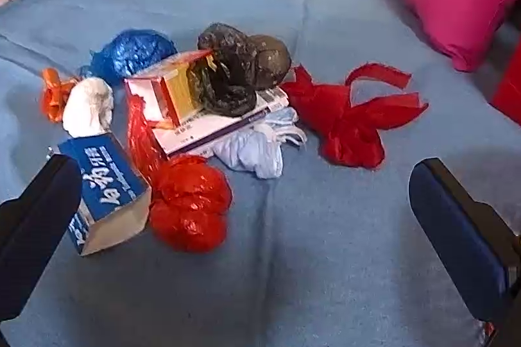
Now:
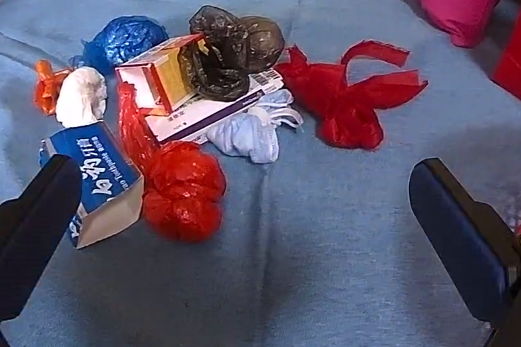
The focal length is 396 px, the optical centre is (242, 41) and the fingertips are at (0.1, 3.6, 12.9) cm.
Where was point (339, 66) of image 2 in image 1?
[343, 87]
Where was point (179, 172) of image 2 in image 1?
[187, 184]
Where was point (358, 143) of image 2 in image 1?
[359, 162]
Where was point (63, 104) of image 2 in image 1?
[70, 113]
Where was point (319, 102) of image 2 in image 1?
[323, 122]
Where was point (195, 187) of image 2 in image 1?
[202, 199]
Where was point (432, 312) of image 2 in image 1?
[427, 325]
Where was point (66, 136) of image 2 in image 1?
[74, 145]
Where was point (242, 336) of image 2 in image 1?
[242, 345]
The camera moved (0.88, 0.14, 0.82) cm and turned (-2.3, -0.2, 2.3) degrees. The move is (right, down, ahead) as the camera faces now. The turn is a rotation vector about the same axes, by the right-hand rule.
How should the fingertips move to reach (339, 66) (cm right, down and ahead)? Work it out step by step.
Same point in image 1: (343, 87)
Lens distortion: small
With the camera's turn undone = (343, 87) rotated by (2.3, 0.2, -2.3) degrees = (346, 67)
Disparity in x = 346 - 339 = 7 px, too small to triangulate
Depth by eye: about 35.6 cm
Right of the camera: about 8.9 cm
Down from the camera: about 2.3 cm
Offset = (right, down, depth) - fingertips = (8.9, 2.3, 35.6) - (0.1, 3.6, 12.9) = (8.8, -1.3, 22.7) cm
Between the fingers? no
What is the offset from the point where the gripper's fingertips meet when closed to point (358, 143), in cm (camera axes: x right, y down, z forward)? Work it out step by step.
Same point in image 1: (359, 162)
Lens distortion: too large to triangulate
Depth by eye: about 31.2 cm
Right of the camera: about 9.7 cm
Down from the camera: about 8.5 cm
Offset = (right, down, depth) - fingertips = (9.7, 8.5, 31.2) - (0.1, 3.6, 12.9) = (9.6, 4.9, 18.3) cm
Between the fingers? no
